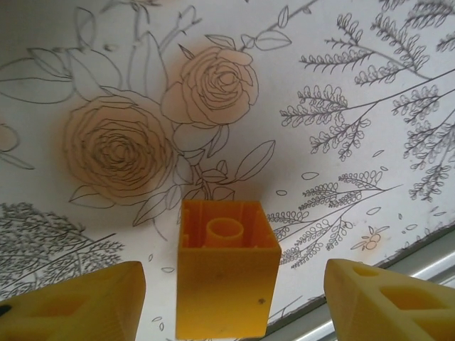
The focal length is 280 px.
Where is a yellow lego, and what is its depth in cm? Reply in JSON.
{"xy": [229, 251], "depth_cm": 8.3}
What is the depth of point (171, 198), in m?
0.11
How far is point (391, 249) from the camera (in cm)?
13.2
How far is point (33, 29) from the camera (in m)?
0.08
